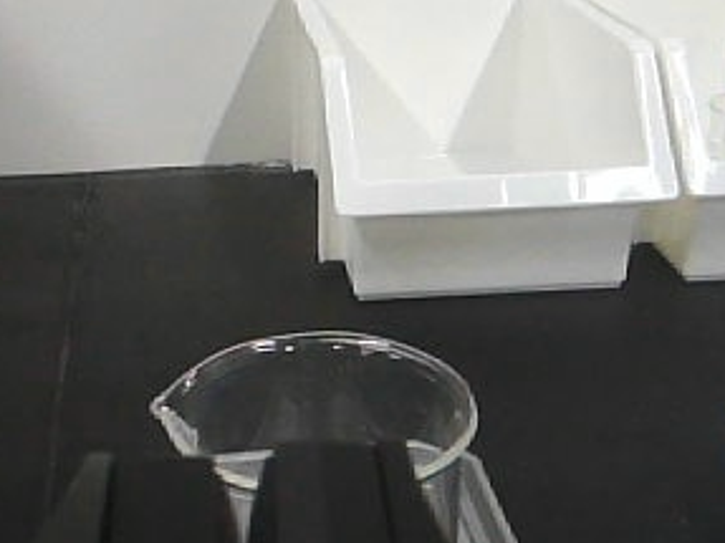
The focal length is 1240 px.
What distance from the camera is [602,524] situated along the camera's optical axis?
44.5 centimetres

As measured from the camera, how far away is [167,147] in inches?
30.31

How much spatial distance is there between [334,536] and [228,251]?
556mm

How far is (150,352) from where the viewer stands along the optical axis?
55.0 cm

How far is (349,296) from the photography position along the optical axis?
1.980 ft

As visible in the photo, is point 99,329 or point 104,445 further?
point 99,329

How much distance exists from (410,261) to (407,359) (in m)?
0.25

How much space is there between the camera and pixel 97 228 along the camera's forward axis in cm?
67.8

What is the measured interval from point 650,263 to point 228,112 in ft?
0.90

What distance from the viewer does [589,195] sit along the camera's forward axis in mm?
568

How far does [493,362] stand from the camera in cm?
54.8

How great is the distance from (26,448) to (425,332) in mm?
189

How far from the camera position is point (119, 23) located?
73.3cm

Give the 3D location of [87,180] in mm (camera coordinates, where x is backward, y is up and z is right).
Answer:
(-748, 56, -167)

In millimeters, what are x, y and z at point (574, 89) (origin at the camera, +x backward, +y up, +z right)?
(-657, 94, 109)

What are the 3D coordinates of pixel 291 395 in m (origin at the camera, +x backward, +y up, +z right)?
(-0.340, -0.034, -0.019)

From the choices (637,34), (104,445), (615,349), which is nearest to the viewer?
(104,445)

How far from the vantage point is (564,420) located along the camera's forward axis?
506 mm

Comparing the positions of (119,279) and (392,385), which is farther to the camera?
(119,279)

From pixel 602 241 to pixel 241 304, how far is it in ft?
0.56

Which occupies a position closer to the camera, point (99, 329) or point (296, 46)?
point (99, 329)

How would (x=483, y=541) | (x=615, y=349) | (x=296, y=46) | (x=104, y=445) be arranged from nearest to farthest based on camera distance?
(x=483, y=541) → (x=104, y=445) → (x=615, y=349) → (x=296, y=46)

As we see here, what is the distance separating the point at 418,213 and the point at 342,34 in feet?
0.72
